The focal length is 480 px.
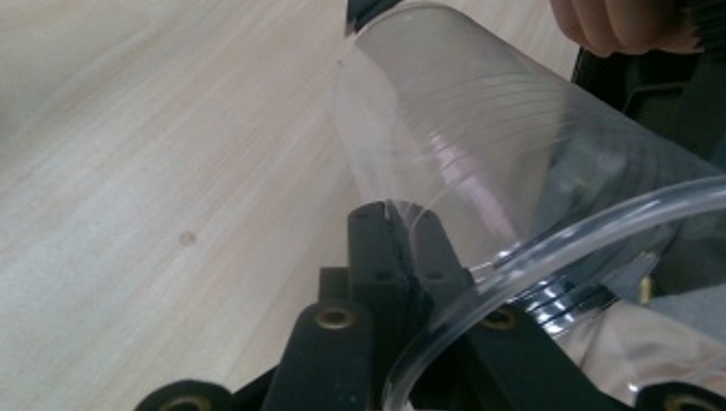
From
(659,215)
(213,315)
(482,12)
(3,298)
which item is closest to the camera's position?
(659,215)

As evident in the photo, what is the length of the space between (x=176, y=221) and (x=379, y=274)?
130 mm

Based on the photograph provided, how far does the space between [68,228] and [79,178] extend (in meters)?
0.021

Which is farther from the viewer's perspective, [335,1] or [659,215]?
[335,1]

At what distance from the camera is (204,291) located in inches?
7.11

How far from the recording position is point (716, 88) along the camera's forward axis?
12.7 cm

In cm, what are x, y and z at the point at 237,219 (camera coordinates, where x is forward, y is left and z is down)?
(20.0, 5.4, 0.6)

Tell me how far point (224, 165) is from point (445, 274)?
0.151 meters

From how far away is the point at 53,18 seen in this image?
20.0cm

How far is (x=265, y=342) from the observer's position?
0.184 m

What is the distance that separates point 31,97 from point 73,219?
0.180ft

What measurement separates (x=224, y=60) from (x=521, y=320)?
20.6 centimetres

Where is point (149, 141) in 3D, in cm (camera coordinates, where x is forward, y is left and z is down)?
(19.7, 9.0, -2.7)

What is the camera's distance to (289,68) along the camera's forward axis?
0.830 feet

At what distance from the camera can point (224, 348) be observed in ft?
0.574

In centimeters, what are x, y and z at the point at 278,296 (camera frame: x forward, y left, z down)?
(19.4, 3.5, 3.8)

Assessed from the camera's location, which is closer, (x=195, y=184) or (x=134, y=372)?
(x=134, y=372)

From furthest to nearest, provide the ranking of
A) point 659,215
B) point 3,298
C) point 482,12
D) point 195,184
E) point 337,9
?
point 482,12
point 337,9
point 195,184
point 3,298
point 659,215

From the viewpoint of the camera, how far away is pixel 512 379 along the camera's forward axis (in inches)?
2.39

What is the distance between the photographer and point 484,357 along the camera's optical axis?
6.5 cm

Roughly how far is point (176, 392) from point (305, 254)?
5.89 inches

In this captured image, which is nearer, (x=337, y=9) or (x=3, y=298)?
(x=3, y=298)

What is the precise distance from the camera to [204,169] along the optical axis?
0.203 m
